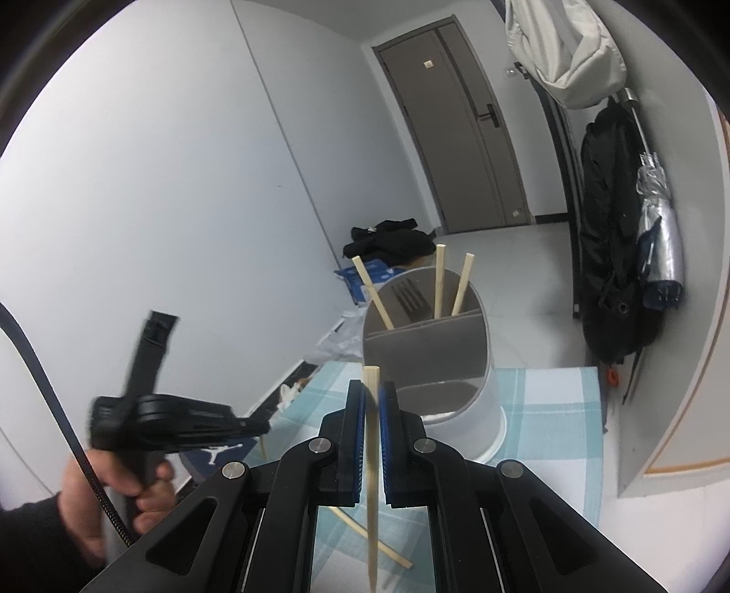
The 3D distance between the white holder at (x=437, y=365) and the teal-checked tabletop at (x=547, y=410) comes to 149 millimeters.
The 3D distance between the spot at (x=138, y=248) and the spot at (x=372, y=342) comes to 935 millimeters.
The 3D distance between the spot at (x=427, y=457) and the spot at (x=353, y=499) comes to 24 millimeters.
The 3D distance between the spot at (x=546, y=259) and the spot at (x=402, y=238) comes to 897 millimeters.
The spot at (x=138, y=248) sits 680 millimeters from the camera.
